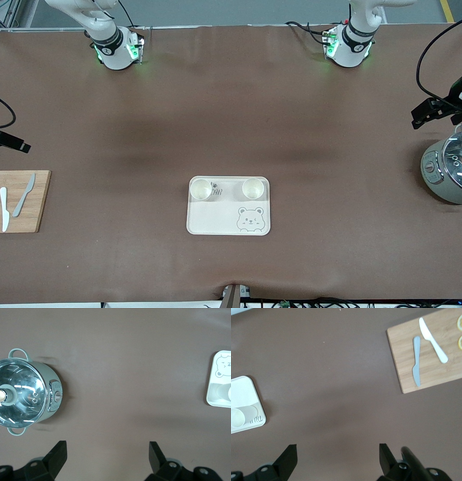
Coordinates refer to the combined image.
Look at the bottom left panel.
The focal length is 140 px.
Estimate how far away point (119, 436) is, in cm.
61.0
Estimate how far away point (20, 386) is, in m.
0.540
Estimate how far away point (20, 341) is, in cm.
59.0
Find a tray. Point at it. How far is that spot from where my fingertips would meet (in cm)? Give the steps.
Where the fingertips would meet: at (107, 448), depth ≈ 16.4 cm
Tray: at (218, 385), depth ≈ 56.0 cm
Ahead = object depth − fingertip depth = 56.0 − 16.4 = 39.6 cm
Right of the fingertips ≈ 42.2 cm
Down from the fingertips ≈ -10.6 cm
Distance = √(ahead² + right² + down²) = √(39.6² + 42.2² + (-10.6)²) = 58.8 cm
